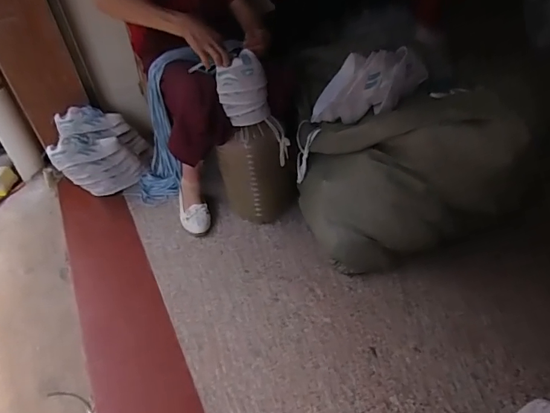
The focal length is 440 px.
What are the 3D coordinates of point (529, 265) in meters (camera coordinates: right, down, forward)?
(0.640, 0.146, 1.046)

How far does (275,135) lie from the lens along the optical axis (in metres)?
1.241

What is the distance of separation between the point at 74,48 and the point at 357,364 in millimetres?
1356

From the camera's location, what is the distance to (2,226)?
161.4cm

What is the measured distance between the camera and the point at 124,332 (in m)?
1.110

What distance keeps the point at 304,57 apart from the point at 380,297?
2.505 ft

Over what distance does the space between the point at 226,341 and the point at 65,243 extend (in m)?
0.649

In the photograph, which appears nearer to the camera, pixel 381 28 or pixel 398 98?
pixel 398 98

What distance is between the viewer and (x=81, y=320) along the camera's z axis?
1.161 m

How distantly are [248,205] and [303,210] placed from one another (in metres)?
0.185

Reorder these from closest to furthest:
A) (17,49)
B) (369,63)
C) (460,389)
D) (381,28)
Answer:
(460,389)
(369,63)
(17,49)
(381,28)

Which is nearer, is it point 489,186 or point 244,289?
point 489,186

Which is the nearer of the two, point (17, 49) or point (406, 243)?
point (406, 243)

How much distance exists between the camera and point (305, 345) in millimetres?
1015

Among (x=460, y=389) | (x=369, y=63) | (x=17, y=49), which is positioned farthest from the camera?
(x=17, y=49)

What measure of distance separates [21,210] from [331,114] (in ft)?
3.863

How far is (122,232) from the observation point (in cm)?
140.7

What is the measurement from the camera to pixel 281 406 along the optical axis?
0.919 m

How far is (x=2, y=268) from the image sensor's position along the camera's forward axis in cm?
141.6

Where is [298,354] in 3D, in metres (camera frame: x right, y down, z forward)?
(0.056, 0.346, 1.000)

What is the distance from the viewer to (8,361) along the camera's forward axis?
1.161 metres

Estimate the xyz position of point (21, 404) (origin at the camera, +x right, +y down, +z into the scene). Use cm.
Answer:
(-60.2, 47.3, 105.9)

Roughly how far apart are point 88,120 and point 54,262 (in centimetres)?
51.7
